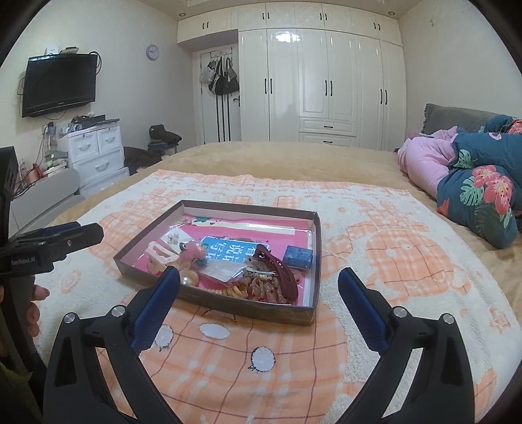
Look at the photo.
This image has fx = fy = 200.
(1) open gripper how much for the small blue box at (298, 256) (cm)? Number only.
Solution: 4.2
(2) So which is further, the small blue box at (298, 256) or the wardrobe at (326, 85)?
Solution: wardrobe
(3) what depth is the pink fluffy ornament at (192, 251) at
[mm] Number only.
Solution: 266
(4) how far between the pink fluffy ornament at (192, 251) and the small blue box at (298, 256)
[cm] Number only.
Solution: 14.8
